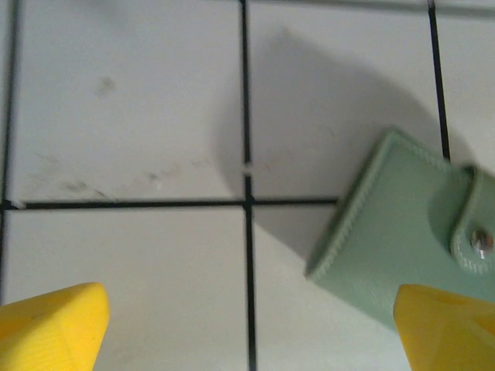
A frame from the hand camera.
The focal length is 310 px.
From fingertips to the card holder seen at [406, 233], what's the distance?
(1) 16 centimeters (2) 11 centimeters (3) 5 centimeters (4) 7 centimeters
Answer:
4
